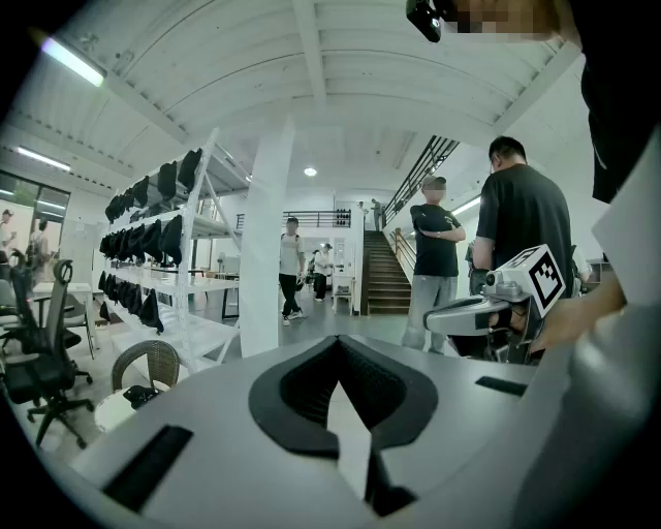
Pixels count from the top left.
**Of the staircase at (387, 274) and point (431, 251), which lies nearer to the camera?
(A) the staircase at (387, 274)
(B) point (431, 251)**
B

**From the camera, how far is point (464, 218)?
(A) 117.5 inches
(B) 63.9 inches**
A

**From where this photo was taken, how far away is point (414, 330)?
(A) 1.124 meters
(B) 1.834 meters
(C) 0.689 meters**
A

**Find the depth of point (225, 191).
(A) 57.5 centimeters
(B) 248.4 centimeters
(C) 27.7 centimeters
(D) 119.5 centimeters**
D

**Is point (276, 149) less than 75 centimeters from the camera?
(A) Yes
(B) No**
B

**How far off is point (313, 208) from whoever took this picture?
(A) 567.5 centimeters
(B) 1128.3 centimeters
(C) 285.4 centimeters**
A

